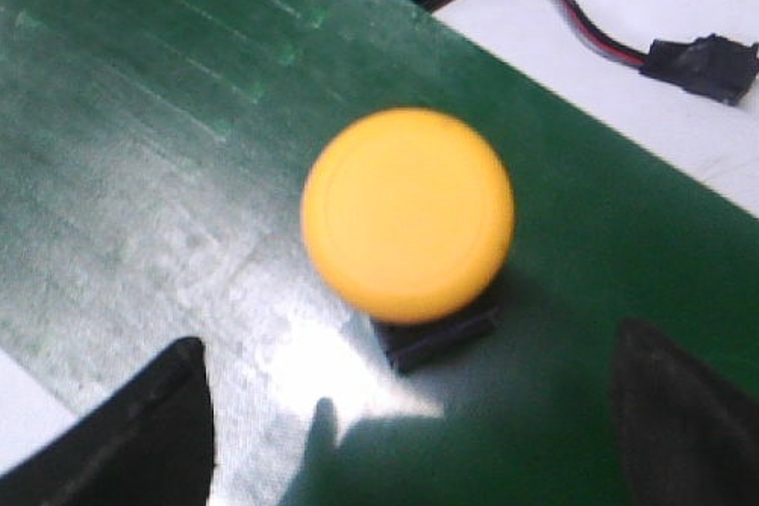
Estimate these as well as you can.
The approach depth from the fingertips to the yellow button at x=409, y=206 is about 31 mm.
